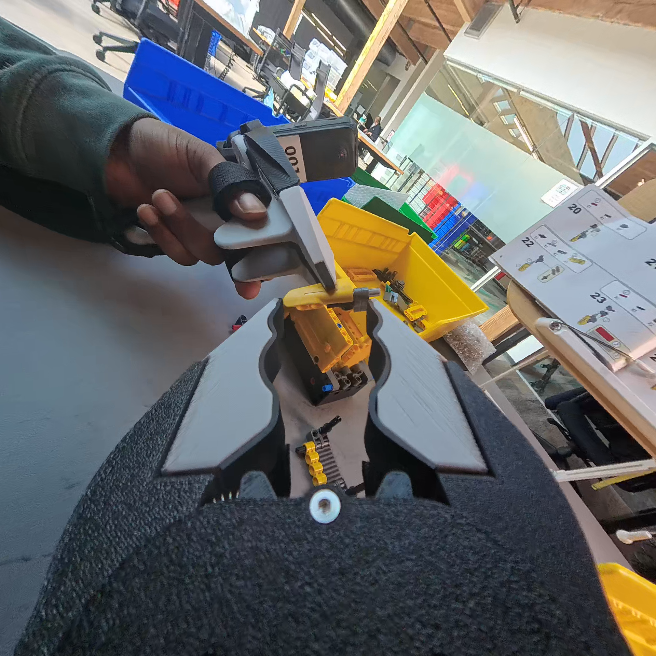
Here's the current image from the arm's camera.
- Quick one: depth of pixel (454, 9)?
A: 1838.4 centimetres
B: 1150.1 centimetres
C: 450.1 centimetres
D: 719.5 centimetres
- C
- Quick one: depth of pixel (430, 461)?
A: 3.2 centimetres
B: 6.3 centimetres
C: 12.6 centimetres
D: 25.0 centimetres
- B
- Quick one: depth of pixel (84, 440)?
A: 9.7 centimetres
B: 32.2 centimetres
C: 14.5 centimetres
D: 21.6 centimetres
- C
